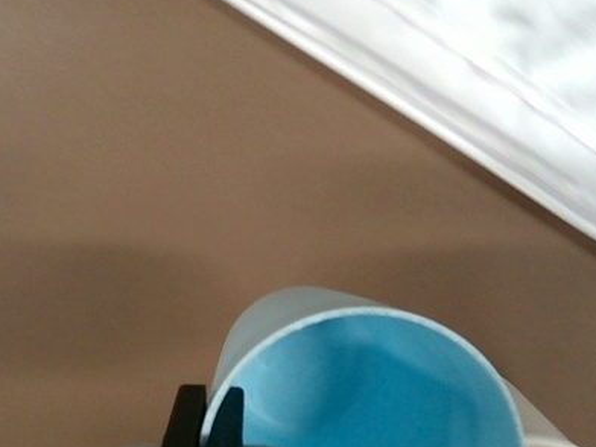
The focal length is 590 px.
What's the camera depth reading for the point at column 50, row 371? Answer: 32.0 centimeters
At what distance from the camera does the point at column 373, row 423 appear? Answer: 20.6 centimeters
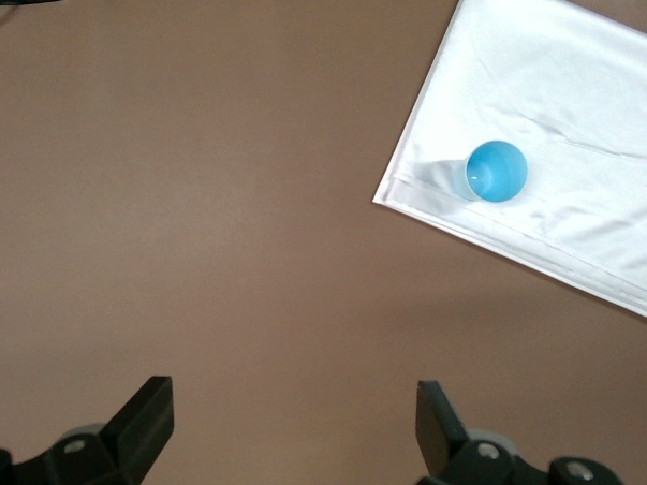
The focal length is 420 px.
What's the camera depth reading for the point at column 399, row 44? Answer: 57.8 centimeters
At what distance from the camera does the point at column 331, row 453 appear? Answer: 59.5 centimeters
